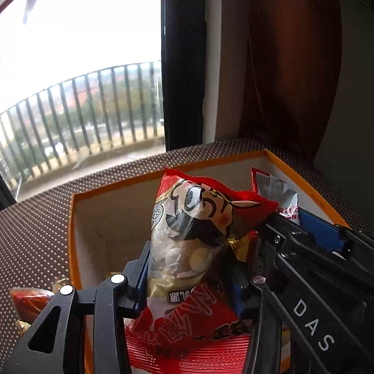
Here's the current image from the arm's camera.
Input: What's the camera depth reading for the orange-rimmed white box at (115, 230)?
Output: roughly 10.9 inches
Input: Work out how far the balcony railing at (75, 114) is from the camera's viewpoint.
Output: roughly 17.0 inches
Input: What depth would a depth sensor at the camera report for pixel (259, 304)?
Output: roughly 2.4 inches
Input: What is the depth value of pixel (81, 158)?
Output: roughly 20.9 inches
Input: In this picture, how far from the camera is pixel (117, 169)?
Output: roughly 16.5 inches
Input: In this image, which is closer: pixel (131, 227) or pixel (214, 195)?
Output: pixel (214, 195)
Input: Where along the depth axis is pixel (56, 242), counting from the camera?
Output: roughly 9.8 inches
